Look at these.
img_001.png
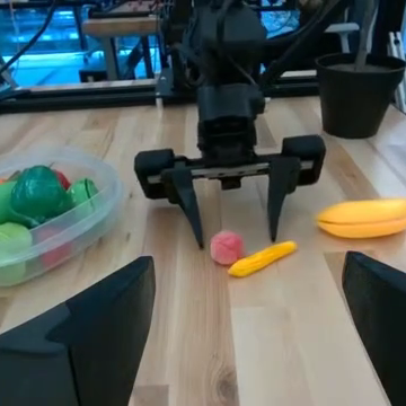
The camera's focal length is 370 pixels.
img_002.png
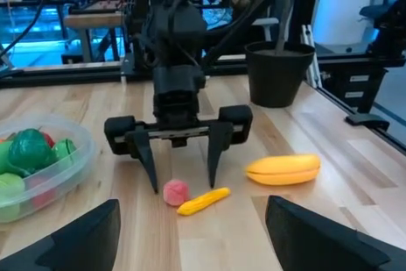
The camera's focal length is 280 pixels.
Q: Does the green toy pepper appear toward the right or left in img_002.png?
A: left
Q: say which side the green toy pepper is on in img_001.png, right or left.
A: left
